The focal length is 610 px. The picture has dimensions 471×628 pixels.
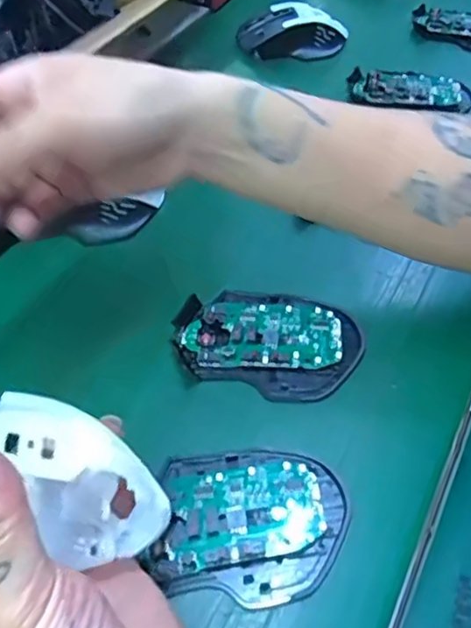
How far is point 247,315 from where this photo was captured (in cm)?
40.4

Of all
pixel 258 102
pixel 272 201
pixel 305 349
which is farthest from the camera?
pixel 305 349

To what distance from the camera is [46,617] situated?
221 mm

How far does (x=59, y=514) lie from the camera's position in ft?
0.910

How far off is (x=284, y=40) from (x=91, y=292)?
0.316 metres

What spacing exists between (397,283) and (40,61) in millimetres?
273

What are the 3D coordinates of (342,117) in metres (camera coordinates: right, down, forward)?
(0.055, -0.101, 0.298)

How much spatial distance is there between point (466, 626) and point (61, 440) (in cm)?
21.1

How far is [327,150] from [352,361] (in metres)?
0.145

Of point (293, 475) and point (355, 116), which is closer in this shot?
point (355, 116)

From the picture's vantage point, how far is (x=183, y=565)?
0.325m

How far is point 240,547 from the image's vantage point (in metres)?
0.328

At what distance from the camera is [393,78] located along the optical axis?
21.52 inches

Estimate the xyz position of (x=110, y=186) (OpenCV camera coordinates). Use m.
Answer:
(-0.063, -0.067, 0.314)

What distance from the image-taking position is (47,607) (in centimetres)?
22.2

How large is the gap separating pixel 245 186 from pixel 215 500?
165mm

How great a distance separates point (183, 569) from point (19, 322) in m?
0.231

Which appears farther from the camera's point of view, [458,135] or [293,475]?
[293,475]

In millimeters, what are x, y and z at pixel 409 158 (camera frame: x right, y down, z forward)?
(91, -82, 304)

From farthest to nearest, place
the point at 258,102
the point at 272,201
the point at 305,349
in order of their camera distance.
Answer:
the point at 305,349 → the point at 272,201 → the point at 258,102

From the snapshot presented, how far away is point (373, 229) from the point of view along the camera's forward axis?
338 mm

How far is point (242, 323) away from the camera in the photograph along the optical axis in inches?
15.73
